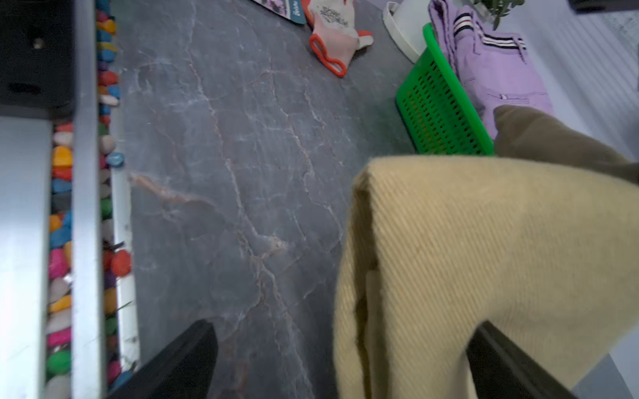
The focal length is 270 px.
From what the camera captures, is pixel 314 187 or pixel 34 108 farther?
pixel 314 187

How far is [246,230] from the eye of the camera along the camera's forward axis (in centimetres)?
18.4

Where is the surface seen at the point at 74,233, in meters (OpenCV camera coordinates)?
(-0.116, 0.015, 0.136)

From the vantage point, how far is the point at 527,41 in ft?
1.91

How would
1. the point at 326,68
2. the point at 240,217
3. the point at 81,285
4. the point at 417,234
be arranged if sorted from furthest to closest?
the point at 326,68, the point at 240,217, the point at 81,285, the point at 417,234

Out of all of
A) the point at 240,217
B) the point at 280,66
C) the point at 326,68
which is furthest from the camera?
the point at 326,68

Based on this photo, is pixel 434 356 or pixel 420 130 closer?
pixel 434 356

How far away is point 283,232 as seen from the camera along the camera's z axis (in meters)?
0.20

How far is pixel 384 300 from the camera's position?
72 millimetres

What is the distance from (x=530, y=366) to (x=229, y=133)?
0.21 meters

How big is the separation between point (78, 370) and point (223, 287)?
0.06 meters

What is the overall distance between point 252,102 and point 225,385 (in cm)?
19.0

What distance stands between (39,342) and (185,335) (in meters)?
0.08

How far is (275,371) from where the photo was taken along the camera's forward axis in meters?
0.16

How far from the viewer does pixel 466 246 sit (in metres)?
0.07

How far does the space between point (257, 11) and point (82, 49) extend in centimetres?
17.9

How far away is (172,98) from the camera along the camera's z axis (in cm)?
19.3

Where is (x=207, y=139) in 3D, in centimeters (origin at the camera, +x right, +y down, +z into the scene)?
(-7.9, -4.0, 19.5)

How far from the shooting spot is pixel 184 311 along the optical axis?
14.7 cm

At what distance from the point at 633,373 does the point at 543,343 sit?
669 mm

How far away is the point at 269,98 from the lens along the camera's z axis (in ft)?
0.81

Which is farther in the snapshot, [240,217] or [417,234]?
[240,217]

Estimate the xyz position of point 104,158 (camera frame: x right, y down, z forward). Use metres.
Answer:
(-0.119, -0.022, 0.155)
